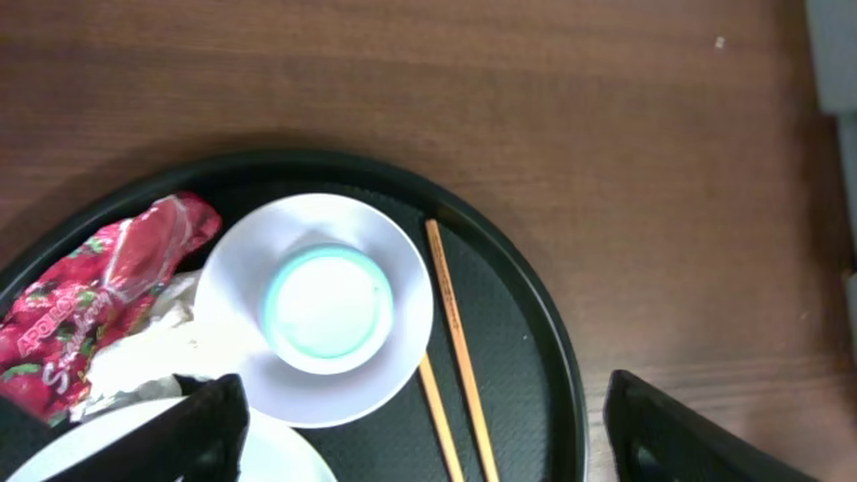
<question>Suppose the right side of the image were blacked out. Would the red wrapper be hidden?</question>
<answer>no</answer>
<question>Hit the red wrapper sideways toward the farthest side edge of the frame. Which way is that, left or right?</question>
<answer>right</answer>
